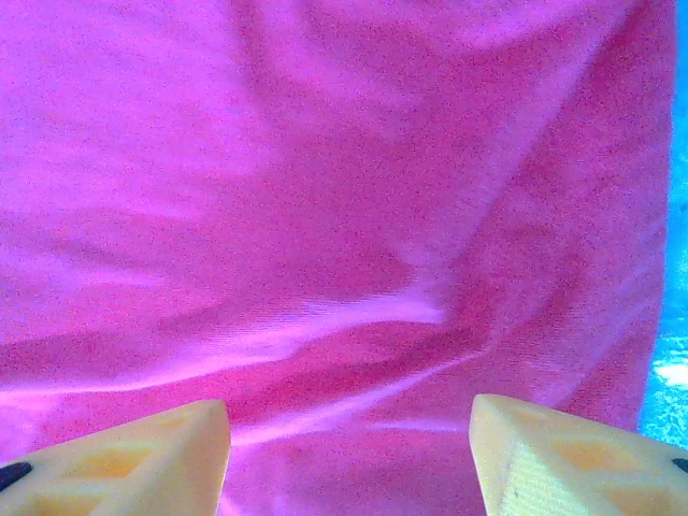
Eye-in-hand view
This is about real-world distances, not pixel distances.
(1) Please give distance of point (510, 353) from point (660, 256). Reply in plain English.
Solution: About 4.5 centimetres, straight-line.
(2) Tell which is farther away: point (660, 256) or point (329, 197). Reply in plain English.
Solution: Farther: point (329, 197)
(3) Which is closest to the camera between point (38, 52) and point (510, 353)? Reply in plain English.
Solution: Point (510, 353).
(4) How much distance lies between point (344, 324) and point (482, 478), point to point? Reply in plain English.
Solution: My estimate is 6.2 centimetres.
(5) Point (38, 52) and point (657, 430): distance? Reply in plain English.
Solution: About 23.8 centimetres apart.
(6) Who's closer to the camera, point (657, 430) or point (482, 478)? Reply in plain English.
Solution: Point (482, 478), it seems.
